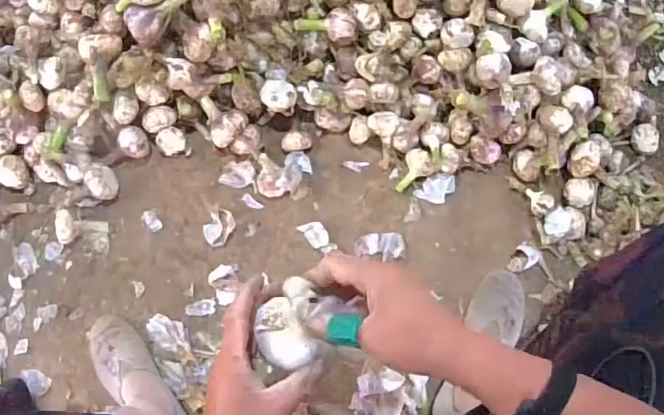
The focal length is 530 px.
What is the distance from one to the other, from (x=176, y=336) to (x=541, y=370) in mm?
544

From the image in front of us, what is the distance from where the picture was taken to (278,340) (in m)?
0.37

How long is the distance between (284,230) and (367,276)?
44.1cm

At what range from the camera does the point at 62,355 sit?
2.308 feet

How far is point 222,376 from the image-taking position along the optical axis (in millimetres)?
349

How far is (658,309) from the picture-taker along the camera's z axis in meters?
0.40

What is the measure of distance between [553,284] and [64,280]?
77.5 cm

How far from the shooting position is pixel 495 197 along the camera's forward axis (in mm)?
816

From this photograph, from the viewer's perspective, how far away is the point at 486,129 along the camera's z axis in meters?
0.78

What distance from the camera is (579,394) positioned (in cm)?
31.4

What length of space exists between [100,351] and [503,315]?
0.57m

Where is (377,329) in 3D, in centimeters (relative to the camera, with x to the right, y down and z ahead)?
(3.2, 8.1, 34.6)

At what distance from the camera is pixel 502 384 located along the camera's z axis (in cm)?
32.2

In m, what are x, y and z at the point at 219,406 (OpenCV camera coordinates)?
(-0.074, 0.139, 0.343)

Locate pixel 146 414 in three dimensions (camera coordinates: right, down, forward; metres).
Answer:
(-0.222, 0.262, 0.592)

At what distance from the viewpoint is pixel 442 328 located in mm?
334
